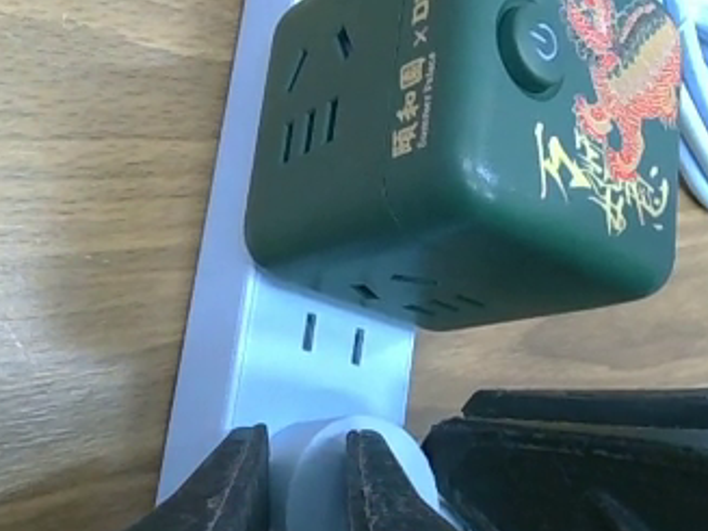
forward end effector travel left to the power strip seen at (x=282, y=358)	2.2 centimetres.
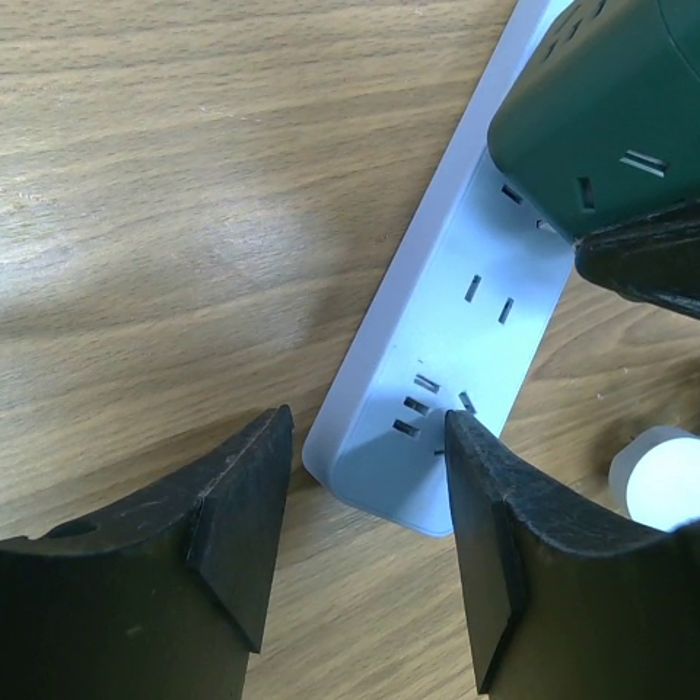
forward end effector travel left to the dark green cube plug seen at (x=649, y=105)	0.9 centimetres.
